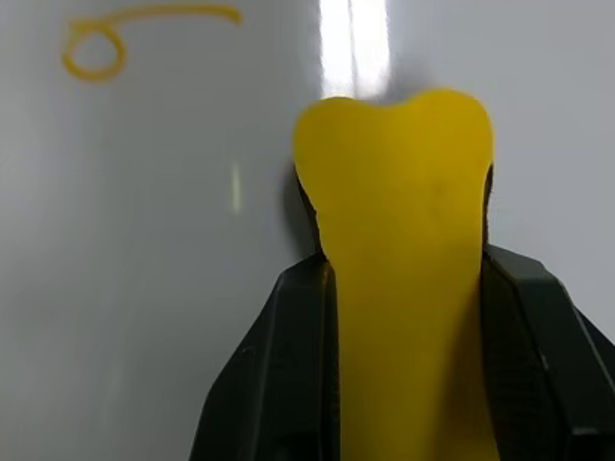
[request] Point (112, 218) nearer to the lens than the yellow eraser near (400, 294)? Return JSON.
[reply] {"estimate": false}
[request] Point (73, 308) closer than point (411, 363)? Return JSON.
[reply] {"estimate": false}
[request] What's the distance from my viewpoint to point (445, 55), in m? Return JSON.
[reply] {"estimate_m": 0.119}
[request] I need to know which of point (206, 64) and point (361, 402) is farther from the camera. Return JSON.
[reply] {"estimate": "point (206, 64)"}
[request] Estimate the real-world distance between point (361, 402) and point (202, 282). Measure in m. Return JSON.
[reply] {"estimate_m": 0.041}
